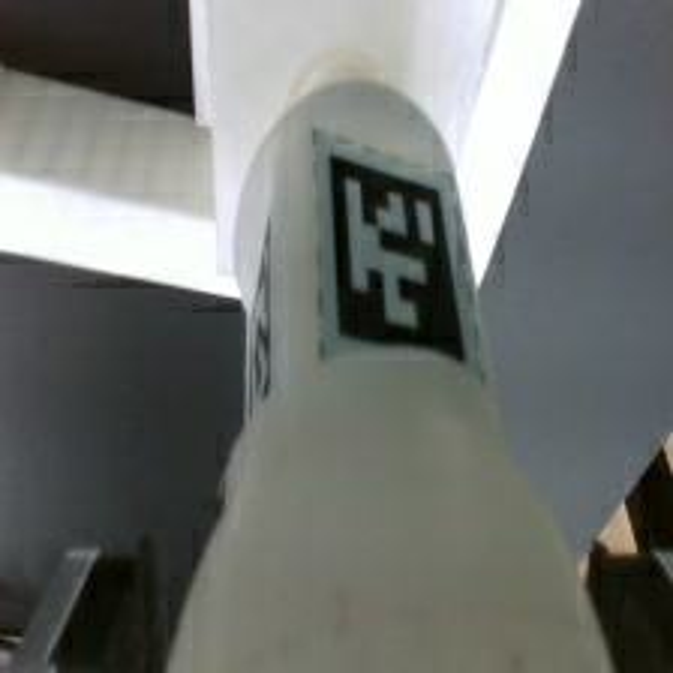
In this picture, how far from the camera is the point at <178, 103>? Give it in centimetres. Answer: 17.3
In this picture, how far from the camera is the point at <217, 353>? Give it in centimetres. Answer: 23.3
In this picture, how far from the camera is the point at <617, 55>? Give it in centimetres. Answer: 17.2
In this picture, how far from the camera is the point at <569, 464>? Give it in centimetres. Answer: 28.9
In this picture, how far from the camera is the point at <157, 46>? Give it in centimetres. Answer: 16.3
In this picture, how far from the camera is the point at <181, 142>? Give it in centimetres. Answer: 17.1
